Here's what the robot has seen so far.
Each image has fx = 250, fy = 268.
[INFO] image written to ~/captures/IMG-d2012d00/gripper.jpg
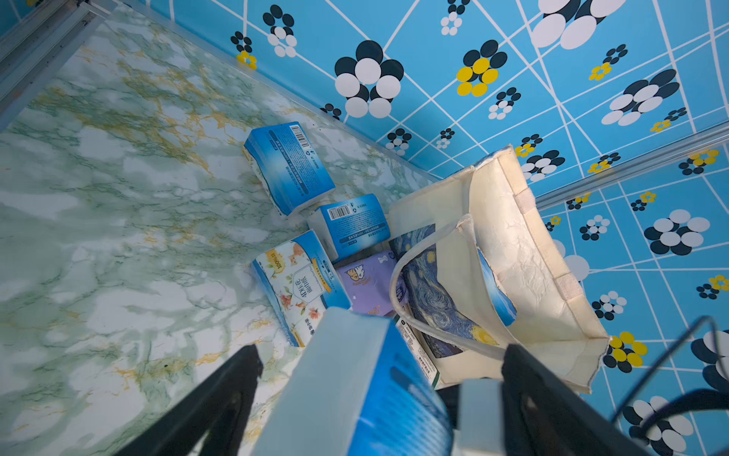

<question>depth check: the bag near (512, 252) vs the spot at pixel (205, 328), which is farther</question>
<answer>Farther: the bag near (512, 252)</answer>
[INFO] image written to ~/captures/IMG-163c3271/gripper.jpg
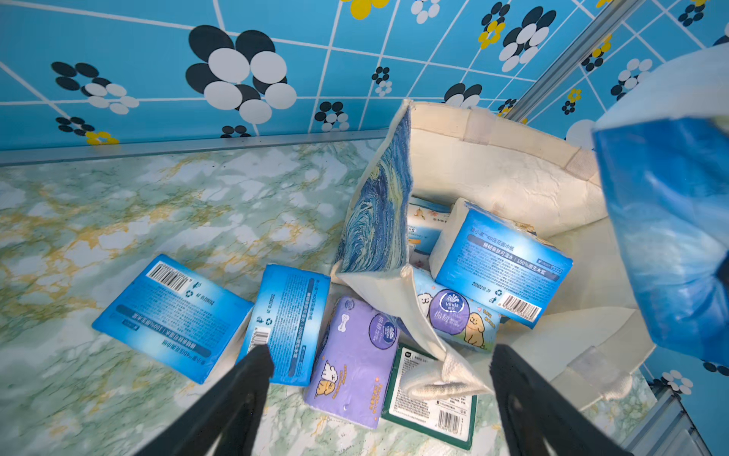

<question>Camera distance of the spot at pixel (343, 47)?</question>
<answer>Depth: 0.428 meters.</answer>
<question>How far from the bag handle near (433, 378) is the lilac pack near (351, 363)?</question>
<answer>0.166 meters</answer>
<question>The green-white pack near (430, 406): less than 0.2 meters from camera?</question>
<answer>nope</answer>
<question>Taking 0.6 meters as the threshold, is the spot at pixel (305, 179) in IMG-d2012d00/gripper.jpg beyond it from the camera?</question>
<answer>nope</answer>
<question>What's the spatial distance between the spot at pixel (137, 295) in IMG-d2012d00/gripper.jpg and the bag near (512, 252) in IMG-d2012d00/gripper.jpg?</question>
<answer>roughly 0.579 meters</answer>
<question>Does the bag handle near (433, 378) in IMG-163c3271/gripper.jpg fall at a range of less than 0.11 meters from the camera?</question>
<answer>nope</answer>
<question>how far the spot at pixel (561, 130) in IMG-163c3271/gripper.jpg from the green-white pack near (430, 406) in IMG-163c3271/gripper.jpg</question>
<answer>They're about 0.724 meters apart.</answer>
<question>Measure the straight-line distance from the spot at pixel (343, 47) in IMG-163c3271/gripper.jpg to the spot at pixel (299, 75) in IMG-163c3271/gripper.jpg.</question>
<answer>That's roughly 0.087 meters.</answer>
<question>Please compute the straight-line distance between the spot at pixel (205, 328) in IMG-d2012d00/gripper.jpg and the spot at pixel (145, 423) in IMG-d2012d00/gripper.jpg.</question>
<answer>roughly 0.096 meters</answer>
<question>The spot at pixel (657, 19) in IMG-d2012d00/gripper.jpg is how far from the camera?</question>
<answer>0.455 meters or so.</answer>
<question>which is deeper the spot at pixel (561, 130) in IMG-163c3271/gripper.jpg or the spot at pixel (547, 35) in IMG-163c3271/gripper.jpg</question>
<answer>That's the spot at pixel (561, 130) in IMG-163c3271/gripper.jpg.</answer>
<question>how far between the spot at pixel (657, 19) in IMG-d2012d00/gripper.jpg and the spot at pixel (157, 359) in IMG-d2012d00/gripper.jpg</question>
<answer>~0.918 meters</answer>
